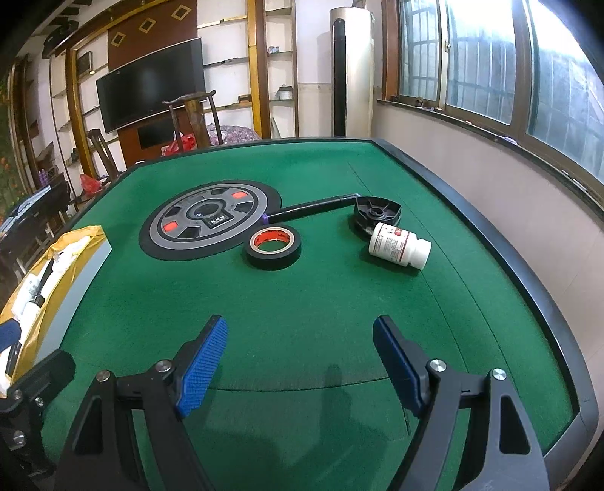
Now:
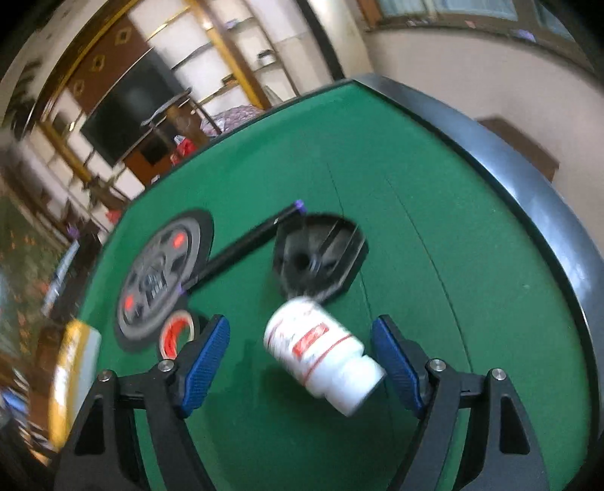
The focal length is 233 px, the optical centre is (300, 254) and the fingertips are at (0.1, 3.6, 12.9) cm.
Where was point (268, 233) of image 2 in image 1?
[336, 204]
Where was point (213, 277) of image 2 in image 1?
[291, 218]
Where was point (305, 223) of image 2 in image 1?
[370, 201]
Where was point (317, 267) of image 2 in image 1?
[382, 216]
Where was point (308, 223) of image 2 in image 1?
[372, 201]
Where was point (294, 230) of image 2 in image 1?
[361, 204]
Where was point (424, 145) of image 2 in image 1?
[425, 194]
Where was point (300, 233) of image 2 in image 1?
[366, 205]
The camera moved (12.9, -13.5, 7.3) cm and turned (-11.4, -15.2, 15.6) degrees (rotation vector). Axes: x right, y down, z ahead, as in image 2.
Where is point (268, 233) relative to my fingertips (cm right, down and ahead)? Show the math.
Match in image 1: (336, 204)
Lens distortion: small
Without the rotation = (336, 204) rotated by (11.4, 15.2, -15.6) degrees = (384, 128)
Disparity in x = 384 - 268 = 116 px
Pixels from centre = 384 - 300 = 84 px
Depth = (focal length * move right - pixels from centre * move ahead) / disparity = (233 * 12.9 - 84 * 7.3) / 116 = (3005.7 - 613.2) / 116 = 2392.5 / 116 = 20.6 cm
Right of the camera = (x - centre x) * depth / focal length = (268 - 300) * 20.6 / 233 = -2.8 cm
Down from the camera = (y - centre y) * depth / focal length = (233 - 254) * 20.6 / 233 = -1.9 cm
From the fingertips = (right, down, depth) - fingertips = (-2.8, -1.9, 20.6) - (0.1, 3.6, 12.9) = (-2.9, -5.5, 7.7) cm
Between the fingers? no
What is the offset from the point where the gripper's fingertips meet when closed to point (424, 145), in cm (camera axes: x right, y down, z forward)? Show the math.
Match in image 1: (425, 194)
Lens distortion: too large to triangulate
Depth: about 20.3 cm
Right of the camera: about 13.2 cm
Down from the camera: about -11.7 cm
From the fingertips = (right, down, depth) - fingertips = (13.2, -11.7, 20.3) - (0.1, 3.6, 12.9) = (13.1, -15.3, 7.4) cm
Between the fingers? no
